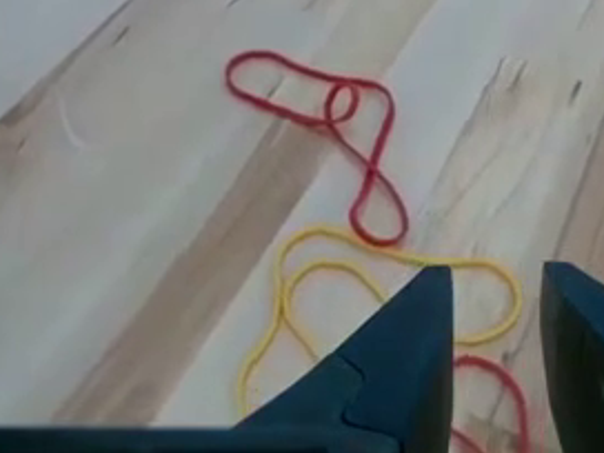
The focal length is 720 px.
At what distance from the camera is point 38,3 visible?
1.174ft

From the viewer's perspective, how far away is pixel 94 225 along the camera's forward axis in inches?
11.33

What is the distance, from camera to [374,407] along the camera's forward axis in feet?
0.213

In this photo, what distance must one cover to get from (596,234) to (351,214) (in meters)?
0.095

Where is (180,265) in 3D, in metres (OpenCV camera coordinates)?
(-0.042, 0.014, 0.275)

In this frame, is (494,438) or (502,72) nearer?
(494,438)

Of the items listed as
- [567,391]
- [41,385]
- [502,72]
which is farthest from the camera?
[502,72]

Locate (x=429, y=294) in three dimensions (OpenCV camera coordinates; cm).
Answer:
(1.7, 0.9, 9.3)

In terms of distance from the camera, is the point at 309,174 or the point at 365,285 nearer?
the point at 365,285

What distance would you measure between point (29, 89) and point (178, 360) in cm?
14.7

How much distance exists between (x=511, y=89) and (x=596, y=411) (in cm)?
25.2

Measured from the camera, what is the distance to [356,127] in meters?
0.303

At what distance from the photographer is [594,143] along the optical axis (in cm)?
28.8

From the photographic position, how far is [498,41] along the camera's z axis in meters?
0.324

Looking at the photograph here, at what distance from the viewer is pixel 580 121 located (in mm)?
295

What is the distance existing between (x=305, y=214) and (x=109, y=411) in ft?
0.309

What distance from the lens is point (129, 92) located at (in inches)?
12.74
